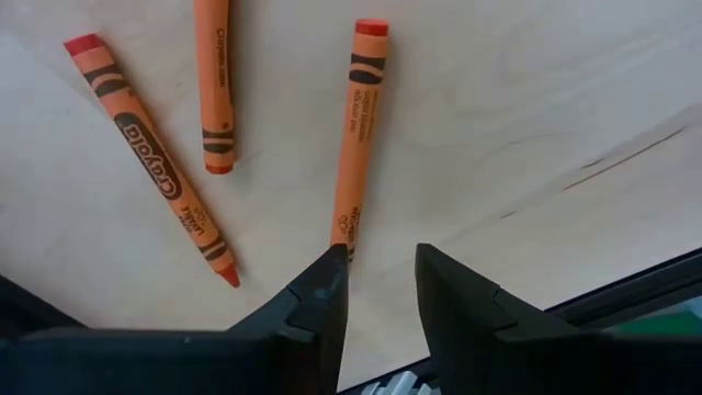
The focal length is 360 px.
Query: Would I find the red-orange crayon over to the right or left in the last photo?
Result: left
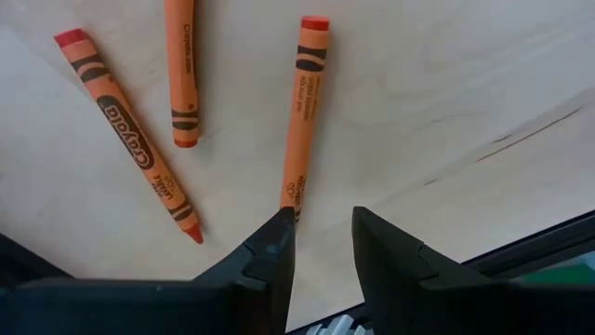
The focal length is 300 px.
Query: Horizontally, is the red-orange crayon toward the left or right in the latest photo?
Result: left
